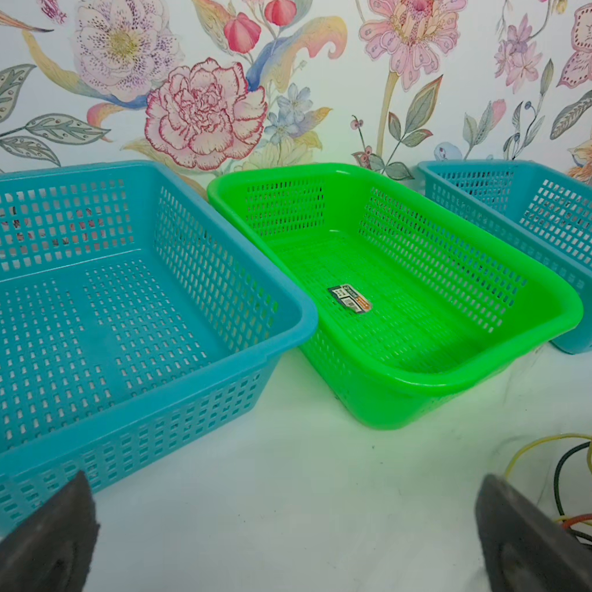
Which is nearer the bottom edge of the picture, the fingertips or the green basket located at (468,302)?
the fingertips
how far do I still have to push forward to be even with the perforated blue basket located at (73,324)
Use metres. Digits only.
0.269
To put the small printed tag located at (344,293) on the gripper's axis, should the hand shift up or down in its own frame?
down
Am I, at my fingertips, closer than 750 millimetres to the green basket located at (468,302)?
yes
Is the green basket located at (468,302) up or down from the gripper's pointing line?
down
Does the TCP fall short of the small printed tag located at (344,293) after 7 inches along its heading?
yes
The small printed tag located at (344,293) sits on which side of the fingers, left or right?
right
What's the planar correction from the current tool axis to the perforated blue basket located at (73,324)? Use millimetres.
215 to the left; 128 down
